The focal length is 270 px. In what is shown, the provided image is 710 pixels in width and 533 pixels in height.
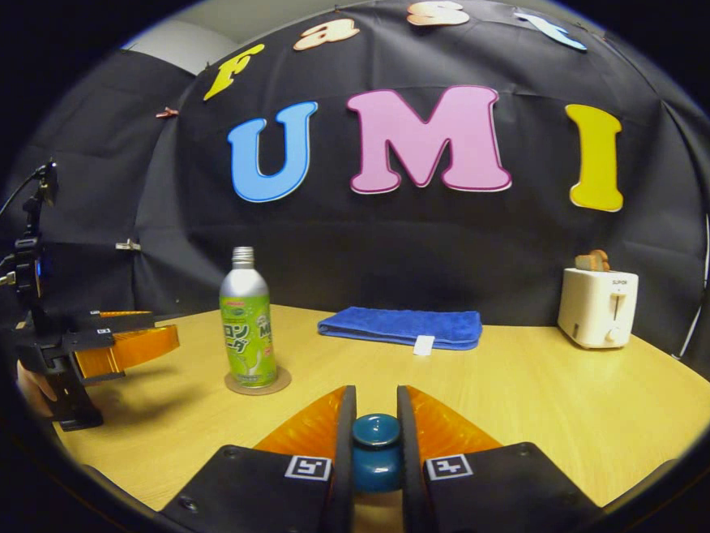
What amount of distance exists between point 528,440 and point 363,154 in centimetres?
71.3

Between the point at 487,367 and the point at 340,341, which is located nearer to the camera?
the point at 487,367

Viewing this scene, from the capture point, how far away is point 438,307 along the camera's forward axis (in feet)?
2.151

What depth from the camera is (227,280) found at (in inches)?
11.16

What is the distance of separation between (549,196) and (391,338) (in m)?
0.525

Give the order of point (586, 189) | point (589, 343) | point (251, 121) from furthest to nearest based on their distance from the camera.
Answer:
point (251, 121) > point (586, 189) > point (589, 343)

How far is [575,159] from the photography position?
1.295 ft

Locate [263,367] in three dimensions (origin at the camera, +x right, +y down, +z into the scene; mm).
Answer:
(-119, 143, 295)

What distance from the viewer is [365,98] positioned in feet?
1.856

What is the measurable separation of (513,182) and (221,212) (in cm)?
90.6

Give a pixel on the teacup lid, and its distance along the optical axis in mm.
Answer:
(375, 449), 83 mm

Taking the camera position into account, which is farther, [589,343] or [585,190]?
[585,190]

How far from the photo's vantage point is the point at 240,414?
0.752ft

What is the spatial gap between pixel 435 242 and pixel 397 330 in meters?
0.258

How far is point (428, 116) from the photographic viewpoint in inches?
20.58

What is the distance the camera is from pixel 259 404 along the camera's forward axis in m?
0.259

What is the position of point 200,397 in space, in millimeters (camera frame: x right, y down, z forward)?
(-206, 187, 253)

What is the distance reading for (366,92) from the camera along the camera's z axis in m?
0.560
